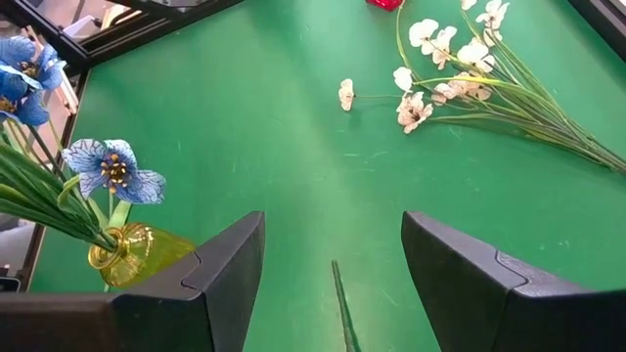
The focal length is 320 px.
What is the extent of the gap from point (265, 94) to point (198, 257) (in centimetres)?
38.1

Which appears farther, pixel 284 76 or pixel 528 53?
pixel 284 76

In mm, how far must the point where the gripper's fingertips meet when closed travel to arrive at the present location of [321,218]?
215

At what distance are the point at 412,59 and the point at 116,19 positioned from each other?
1.926 feet

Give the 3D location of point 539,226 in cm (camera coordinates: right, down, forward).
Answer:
(18.6, 4.4, 25.7)

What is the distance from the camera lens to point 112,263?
0.267 meters

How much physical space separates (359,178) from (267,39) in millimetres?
283

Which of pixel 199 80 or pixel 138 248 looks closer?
pixel 138 248

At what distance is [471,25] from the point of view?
36.3cm

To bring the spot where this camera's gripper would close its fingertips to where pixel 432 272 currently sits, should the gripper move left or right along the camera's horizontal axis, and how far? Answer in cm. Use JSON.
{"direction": "right", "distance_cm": 2.2}

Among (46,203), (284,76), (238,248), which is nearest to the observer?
(238,248)

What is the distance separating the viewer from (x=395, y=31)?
0.401 meters

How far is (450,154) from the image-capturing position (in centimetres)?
30.8

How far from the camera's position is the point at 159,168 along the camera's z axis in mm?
430

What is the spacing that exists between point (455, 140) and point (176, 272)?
12.02 inches

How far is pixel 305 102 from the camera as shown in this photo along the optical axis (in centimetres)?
39.8

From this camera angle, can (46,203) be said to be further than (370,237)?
No

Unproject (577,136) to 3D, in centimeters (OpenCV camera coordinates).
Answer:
(22.1, -3.0, 26.1)

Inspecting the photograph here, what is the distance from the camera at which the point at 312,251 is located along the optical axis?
31.0cm

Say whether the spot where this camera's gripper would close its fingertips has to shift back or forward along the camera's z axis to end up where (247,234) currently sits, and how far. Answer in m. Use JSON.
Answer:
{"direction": "back", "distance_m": 0.026}

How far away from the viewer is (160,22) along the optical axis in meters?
0.579

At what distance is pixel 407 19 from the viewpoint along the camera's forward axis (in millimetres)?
406

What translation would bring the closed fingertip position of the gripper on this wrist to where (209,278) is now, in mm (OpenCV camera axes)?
(-30, 2, -47)

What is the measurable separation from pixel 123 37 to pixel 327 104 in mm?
465

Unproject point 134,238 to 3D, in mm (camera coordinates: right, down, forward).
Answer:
(-159, 59, 284)

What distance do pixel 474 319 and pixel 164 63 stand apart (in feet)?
1.966

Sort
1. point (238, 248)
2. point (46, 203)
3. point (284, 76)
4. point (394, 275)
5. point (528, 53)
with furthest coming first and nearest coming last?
1. point (284, 76)
2. point (528, 53)
3. point (394, 275)
4. point (46, 203)
5. point (238, 248)
